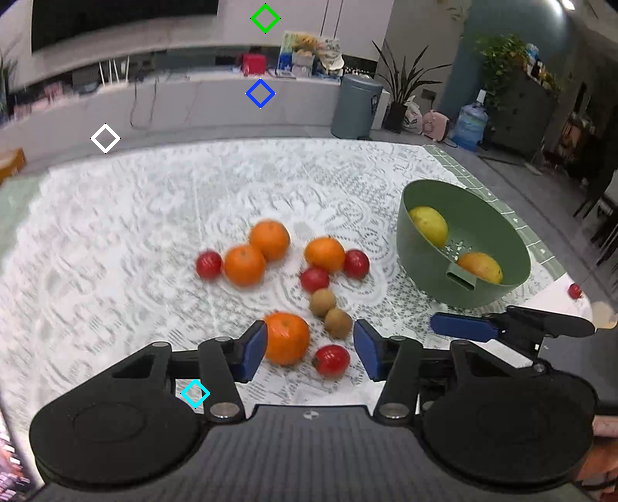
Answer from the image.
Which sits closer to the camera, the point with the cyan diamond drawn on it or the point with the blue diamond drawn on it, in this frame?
the point with the cyan diamond drawn on it
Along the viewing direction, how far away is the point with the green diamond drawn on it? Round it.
roughly 1.33 m
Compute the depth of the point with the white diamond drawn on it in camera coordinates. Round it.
roughly 1.28 m
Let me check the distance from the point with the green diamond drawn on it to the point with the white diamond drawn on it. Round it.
roughly 1.22 m
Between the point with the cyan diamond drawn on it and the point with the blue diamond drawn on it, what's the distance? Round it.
roughly 1.69 m
